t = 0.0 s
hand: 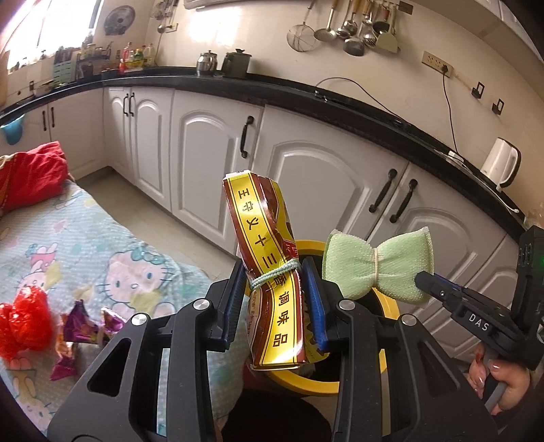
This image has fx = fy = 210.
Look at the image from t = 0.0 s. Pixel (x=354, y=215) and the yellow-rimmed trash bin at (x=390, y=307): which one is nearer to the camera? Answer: The yellow-rimmed trash bin at (x=390, y=307).
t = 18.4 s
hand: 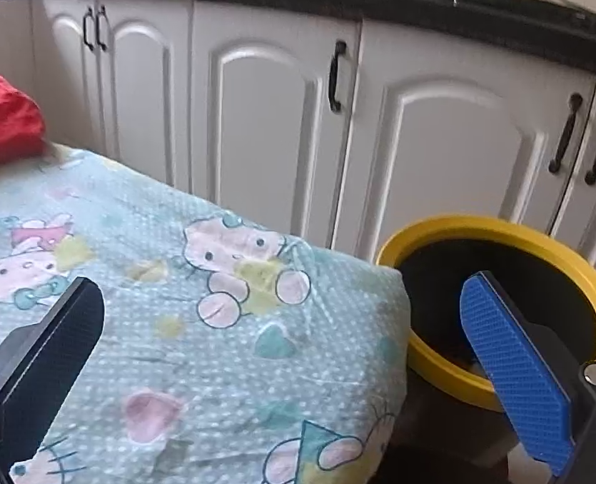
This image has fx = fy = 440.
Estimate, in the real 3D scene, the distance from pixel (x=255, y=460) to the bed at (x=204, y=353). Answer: About 7.8 cm.
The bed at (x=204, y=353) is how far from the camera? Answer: About 25.5 cm.
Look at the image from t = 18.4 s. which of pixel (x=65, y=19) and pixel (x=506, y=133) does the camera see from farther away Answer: Pixel (x=65, y=19).
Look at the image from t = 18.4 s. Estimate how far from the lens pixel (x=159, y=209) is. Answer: About 37.5 cm.
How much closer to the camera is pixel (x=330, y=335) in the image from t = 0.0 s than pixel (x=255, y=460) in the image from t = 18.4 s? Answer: 13.7 cm.
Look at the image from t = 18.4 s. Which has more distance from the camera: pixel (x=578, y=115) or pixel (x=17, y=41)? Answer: Pixel (x=17, y=41).
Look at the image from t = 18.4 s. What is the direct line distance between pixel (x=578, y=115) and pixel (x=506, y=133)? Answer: About 12.1 cm.
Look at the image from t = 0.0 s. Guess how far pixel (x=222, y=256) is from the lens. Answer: About 94.8 cm.
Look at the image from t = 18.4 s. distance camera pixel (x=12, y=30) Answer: About 113.3 cm.
